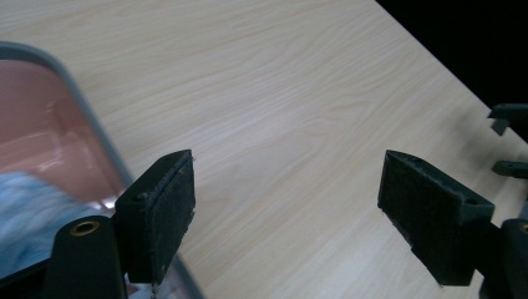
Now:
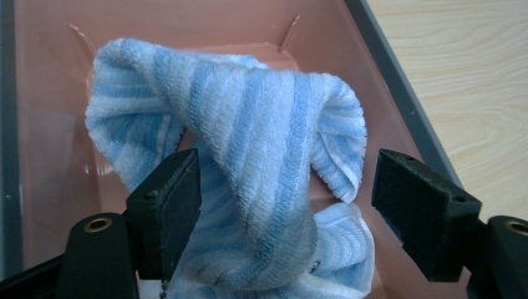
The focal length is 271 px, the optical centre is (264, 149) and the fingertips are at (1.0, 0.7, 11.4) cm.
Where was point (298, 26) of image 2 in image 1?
[60, 109]
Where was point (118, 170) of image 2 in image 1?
out of view
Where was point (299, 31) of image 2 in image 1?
[66, 114]
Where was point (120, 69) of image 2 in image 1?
out of view
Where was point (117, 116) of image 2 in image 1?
out of view
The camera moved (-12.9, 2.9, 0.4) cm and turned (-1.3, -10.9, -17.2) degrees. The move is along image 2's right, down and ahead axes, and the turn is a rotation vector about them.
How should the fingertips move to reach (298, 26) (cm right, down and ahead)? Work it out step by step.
In image 1: (60, 109)
Lens distortion: small
Without the rotation = (60, 109) rotated by (1.3, 10.9, 17.2) degrees = (149, 62)
Disparity in x = 149 - 298 = -149 px
Pixels from centre = 149 - 264 = -115 px
Depth = (focal length · move right - pixels from centre · move ahead) / disparity = (271 · (-12.9) - (-115) · 0.4) / (-149) = (-3495.9 - (-46)) / (-149) = -3449.9 / (-149) = 23.2 cm
Right of the camera = (x - centre x) · depth / focal length = (298 - 264) · 23.2 / 271 = 2.9 cm
Down from the camera = (y - centre y) · depth / focal length = (26 - 149) · 23.2 / 271 = -10.5 cm
Offset = (right, down, depth) - fingertips = (2.9, -10.5, 23.2) - (1.0, 0.7, 11.4) = (1.9, -11.2, 11.8) cm
Would closing now pinch that exact spot? no
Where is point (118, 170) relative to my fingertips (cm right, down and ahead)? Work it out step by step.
In image 1: out of view, so can't triangulate
Depth by eye ≈ 15.0 cm
Right of the camera = (x - centre x) · depth / focal length = (118 - 264) · 15.0 / 271 = -8.1 cm
Down from the camera = (y - centre y) · depth / focal length = (170 - 149) · 15.0 / 271 = 1.2 cm
Offset = (right, down, depth) - fingertips = (-8.1, 1.2, 15.0) - (1.0, 0.7, 11.4) = (-9.1, 0.5, 3.6) cm
Would closing now pinch that exact spot? no
